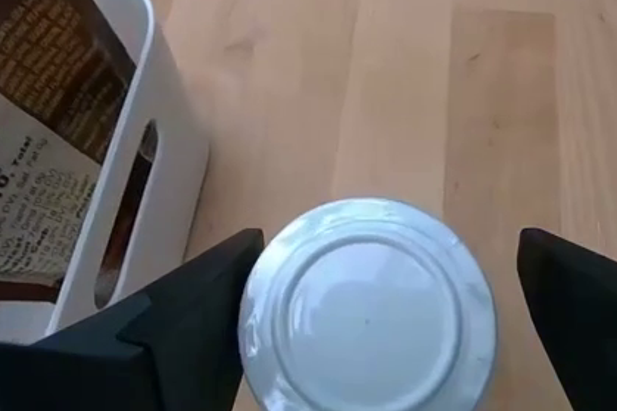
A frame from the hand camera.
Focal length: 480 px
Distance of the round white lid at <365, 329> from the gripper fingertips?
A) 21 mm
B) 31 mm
B)
